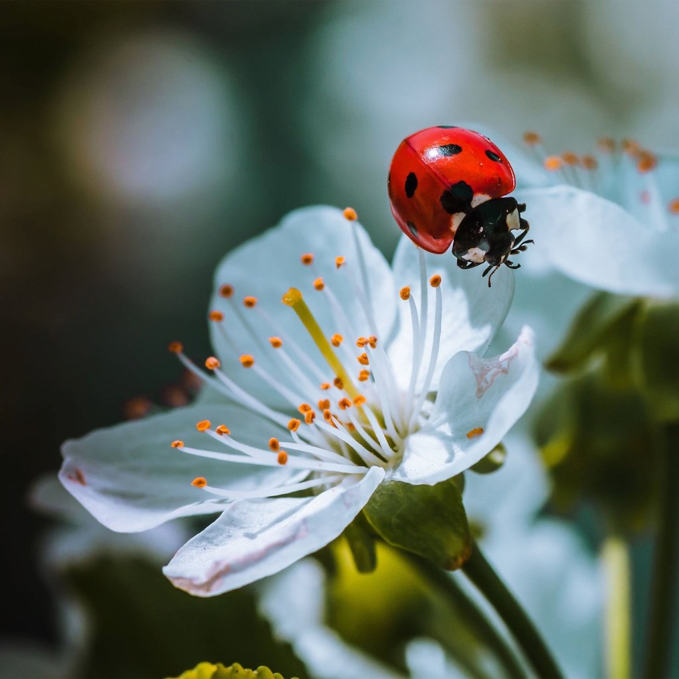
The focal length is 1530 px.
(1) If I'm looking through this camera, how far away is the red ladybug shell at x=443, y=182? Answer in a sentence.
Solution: Relative to the camera, the red ladybug shell at x=443, y=182 sits at a depth of 6.7 cm.
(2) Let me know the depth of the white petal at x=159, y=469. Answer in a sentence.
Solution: Along the camera's viewing axis, the white petal at x=159, y=469 is 6.8 cm out.
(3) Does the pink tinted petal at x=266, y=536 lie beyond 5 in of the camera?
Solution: nope
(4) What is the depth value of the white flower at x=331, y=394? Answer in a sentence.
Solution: The z-distance from the camera to the white flower at x=331, y=394 is 7.1 cm.
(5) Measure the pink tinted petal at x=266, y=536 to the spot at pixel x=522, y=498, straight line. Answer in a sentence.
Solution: Measured point to point, the pink tinted petal at x=266, y=536 and the spot at pixel x=522, y=498 are 3.3 cm apart.
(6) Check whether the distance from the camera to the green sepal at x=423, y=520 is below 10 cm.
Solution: yep
